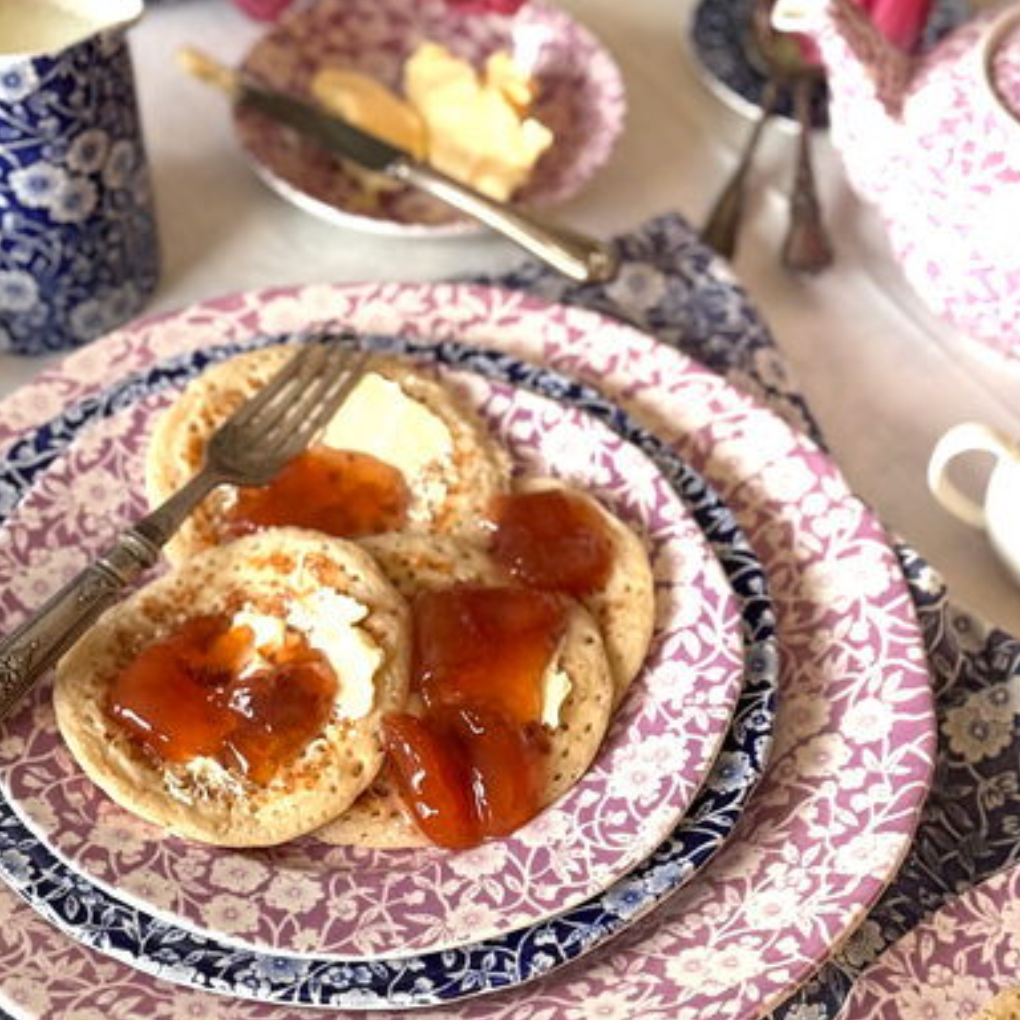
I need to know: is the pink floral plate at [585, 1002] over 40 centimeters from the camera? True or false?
true

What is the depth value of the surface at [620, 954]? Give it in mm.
Close to 561 millimeters.

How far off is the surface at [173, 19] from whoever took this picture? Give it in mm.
About 853 millimeters.

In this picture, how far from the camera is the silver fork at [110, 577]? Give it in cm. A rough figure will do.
Depth: 60 centimeters.

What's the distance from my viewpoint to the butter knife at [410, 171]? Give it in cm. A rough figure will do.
About 75 centimeters.

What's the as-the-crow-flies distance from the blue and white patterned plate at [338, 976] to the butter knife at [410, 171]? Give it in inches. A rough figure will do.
Straight line: 12 inches.

